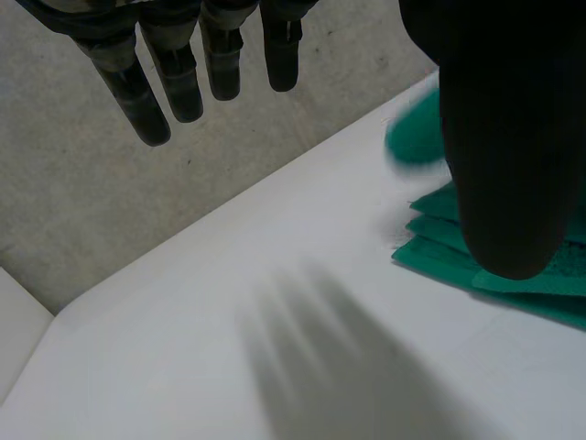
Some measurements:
- camera-to-spot at pixel (x=258, y=219) distance (cm): 53.5
- camera-to-spot at pixel (x=17, y=229) distance (cm): 60.0
- camera-to-spot at pixel (x=172, y=204) distance (cm): 66.4
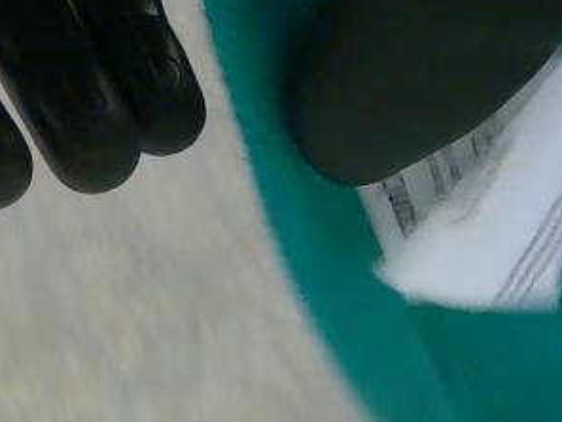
- camera-to-spot at pixel (x=91, y=246) distance (cm): 60.9
- camera-to-spot at pixel (x=222, y=330) distance (cm): 62.7
- camera-to-spot at pixel (x=6, y=275) distance (cm): 59.2
